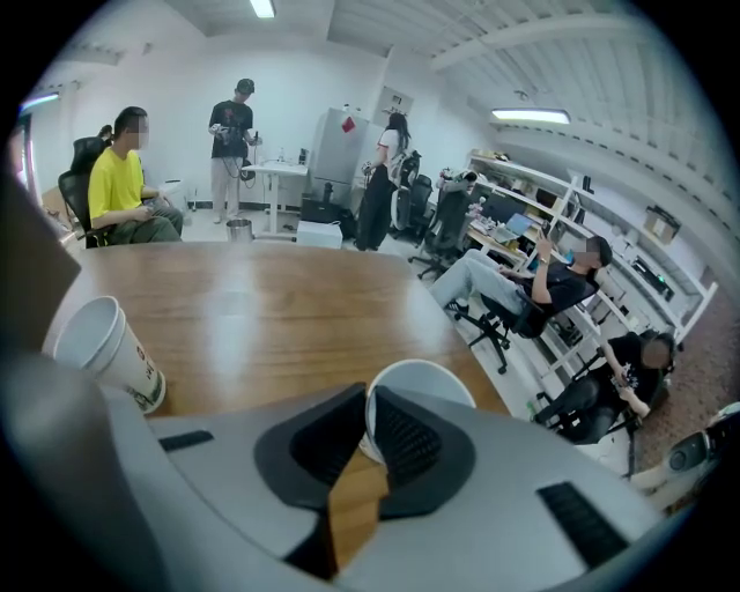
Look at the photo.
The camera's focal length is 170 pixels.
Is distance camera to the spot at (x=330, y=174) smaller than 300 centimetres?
yes
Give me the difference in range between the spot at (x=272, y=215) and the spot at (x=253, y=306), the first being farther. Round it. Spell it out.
one hundred thirty-seven centimetres
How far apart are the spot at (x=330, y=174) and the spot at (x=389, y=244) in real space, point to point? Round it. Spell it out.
one hundred twenty-five centimetres
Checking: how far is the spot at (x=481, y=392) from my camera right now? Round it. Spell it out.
twenty-one centimetres
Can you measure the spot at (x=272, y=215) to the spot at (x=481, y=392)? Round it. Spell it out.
two hundred seven centimetres
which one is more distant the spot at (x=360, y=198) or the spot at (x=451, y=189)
the spot at (x=360, y=198)
